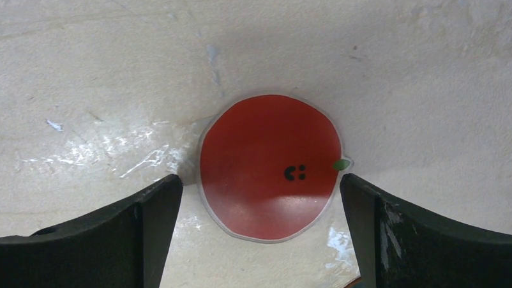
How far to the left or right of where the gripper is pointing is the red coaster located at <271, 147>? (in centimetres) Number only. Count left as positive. -0.5
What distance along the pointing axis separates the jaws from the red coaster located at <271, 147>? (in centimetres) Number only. 1.1
